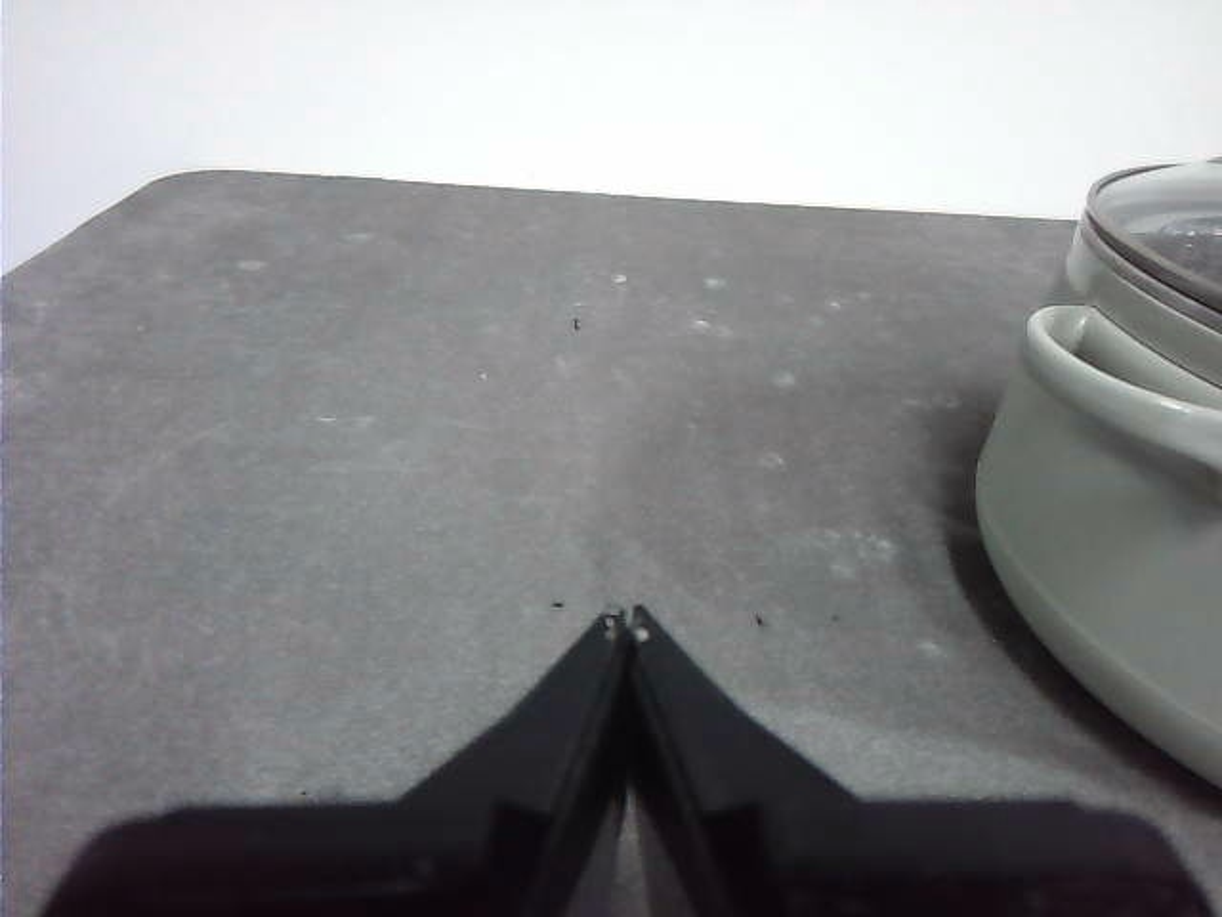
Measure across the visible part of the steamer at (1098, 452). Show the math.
True size ≈ 17.5 cm
Opposite edges: (1098, 180), (1098, 698)
Size in the image = 698 - 180 = 518 px
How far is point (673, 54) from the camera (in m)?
0.692
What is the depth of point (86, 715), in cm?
25.3
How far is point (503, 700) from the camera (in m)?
0.268
